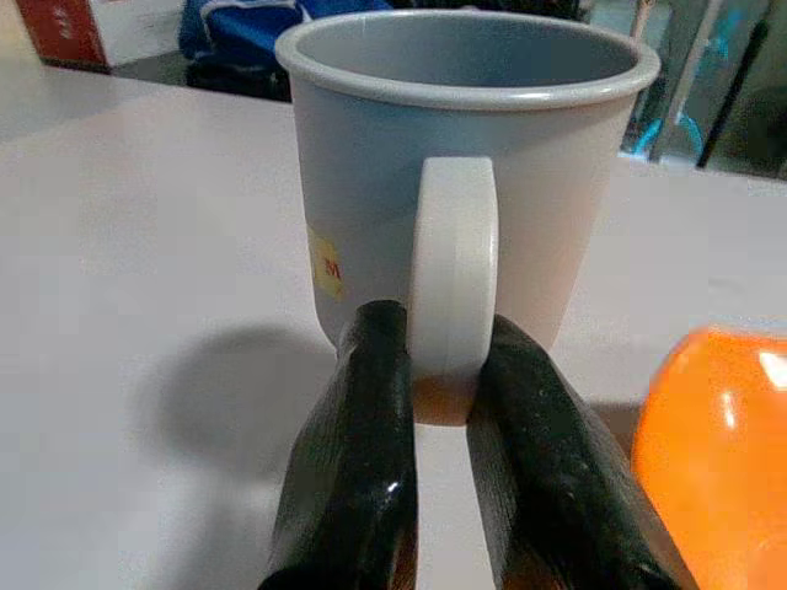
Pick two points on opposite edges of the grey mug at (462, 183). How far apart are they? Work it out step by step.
True size ≈ 8.1 cm
Edge pixels: (295, 119), (589, 232)
Apparent size = √((589 − 295)² + (232 − 119)²) = 315 px
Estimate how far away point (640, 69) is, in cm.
11.3
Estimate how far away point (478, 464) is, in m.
0.08
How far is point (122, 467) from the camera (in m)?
0.20
